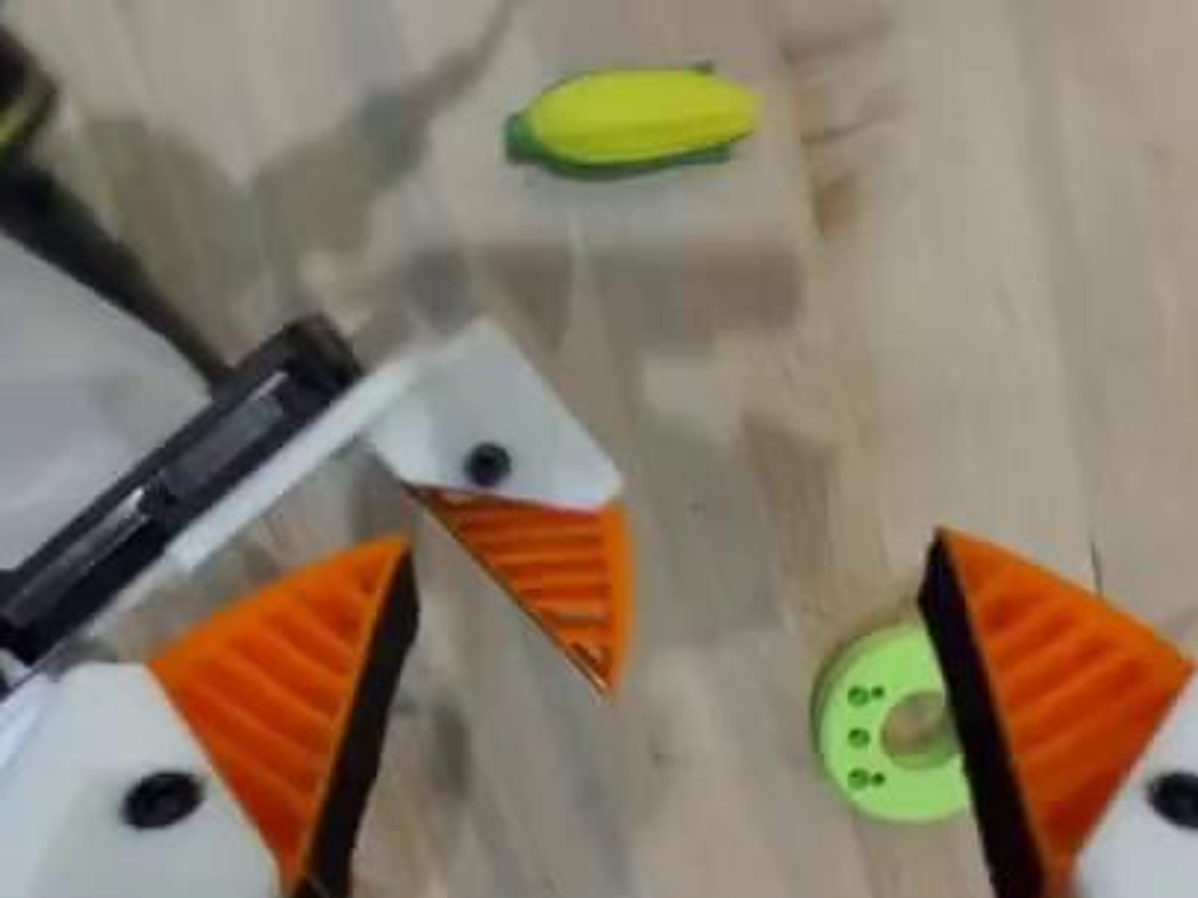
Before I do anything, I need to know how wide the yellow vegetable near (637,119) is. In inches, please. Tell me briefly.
Maybe 1.3 inches.
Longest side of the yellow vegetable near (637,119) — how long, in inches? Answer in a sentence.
That's around 3.6 inches.
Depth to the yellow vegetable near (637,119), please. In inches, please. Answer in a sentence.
Its depth is about 14.6 inches.
